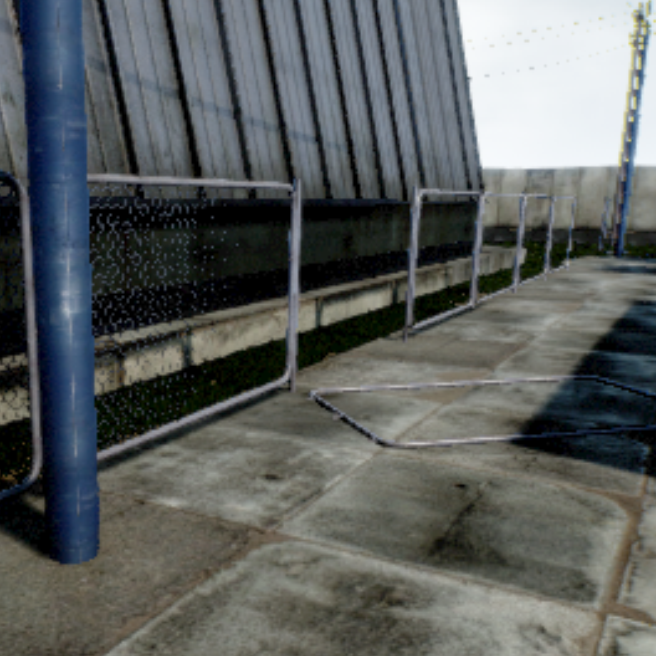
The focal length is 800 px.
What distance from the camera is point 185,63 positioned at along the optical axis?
37.1 feet

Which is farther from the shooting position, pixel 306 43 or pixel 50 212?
pixel 306 43

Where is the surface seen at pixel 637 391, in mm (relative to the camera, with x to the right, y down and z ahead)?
(3293, 737, 9101)

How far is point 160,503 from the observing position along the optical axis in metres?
5.26

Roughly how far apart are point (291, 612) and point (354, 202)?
12.3 meters

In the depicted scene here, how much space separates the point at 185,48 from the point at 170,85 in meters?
0.81

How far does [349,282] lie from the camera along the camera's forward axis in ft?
50.4

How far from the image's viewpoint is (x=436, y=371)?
9.97 metres

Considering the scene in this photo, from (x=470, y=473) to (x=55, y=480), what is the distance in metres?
3.28

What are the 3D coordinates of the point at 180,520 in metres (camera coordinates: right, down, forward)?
(-0.97, 1.26, 4.98)

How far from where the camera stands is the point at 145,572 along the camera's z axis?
423cm

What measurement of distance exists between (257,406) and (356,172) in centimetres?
926

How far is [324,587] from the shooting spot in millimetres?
4202

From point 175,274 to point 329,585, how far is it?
711 cm

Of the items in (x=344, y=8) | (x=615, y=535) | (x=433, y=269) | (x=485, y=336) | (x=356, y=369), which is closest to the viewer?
(x=615, y=535)

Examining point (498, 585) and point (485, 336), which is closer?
point (498, 585)

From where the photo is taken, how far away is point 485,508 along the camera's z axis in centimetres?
550

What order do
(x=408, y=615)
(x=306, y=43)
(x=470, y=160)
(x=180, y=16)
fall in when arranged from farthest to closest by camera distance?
(x=470, y=160) > (x=306, y=43) > (x=180, y=16) > (x=408, y=615)

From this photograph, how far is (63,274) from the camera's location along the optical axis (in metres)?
4.05

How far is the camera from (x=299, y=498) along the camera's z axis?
18.0 ft

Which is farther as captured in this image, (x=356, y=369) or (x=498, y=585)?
(x=356, y=369)

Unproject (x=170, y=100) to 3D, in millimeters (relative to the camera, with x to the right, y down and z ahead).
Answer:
(-2178, -3022, 10838)

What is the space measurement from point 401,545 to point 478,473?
1584 mm
